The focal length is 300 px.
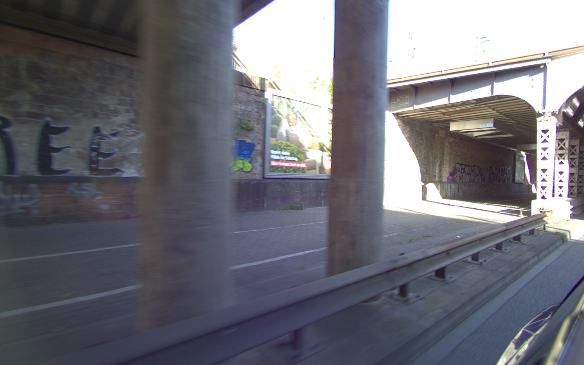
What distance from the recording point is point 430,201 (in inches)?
615

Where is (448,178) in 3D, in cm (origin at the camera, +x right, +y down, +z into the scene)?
(1050, -2, 1971)

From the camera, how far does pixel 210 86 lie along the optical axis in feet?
6.50

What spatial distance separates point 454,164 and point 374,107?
19808 millimetres

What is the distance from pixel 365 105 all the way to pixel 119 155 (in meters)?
6.44

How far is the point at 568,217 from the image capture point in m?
10.7

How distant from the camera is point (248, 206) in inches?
378

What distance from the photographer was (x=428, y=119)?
668 inches

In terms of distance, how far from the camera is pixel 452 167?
65.6 feet

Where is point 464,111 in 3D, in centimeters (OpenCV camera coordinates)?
(876, -322, 1500)

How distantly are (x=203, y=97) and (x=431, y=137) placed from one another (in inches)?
727

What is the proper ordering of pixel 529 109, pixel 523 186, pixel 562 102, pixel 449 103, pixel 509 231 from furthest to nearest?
pixel 523 186
pixel 529 109
pixel 449 103
pixel 562 102
pixel 509 231

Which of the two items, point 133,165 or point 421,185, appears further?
point 421,185

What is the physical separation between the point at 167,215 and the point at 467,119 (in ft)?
48.1

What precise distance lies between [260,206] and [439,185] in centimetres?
1324

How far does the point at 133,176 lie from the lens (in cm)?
751

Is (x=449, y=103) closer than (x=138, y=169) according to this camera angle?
No

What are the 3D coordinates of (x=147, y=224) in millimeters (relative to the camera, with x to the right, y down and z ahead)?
(-3244, 1005, 6977)

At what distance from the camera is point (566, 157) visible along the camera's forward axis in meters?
12.5

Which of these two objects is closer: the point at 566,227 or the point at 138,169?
the point at 138,169

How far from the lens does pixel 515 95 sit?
12.1 meters

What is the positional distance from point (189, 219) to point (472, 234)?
271 inches

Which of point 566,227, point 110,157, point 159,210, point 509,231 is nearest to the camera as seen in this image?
point 509,231
